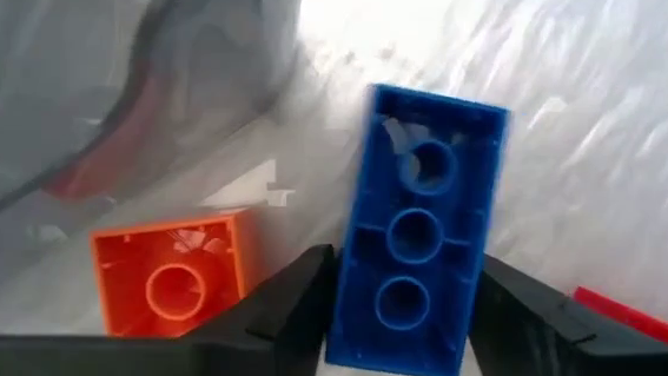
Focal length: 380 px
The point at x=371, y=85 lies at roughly 10.5 cm from the camera.
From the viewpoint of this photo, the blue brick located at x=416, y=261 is 8.3 cm away.
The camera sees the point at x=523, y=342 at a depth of 6.7 cm.
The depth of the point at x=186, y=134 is 10.3 cm.
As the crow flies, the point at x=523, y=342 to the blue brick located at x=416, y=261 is 2.6 cm.
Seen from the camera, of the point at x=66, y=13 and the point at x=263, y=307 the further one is the point at x=66, y=13.
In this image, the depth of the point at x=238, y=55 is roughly 10.3 cm.
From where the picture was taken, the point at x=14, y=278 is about 10.3 cm away.
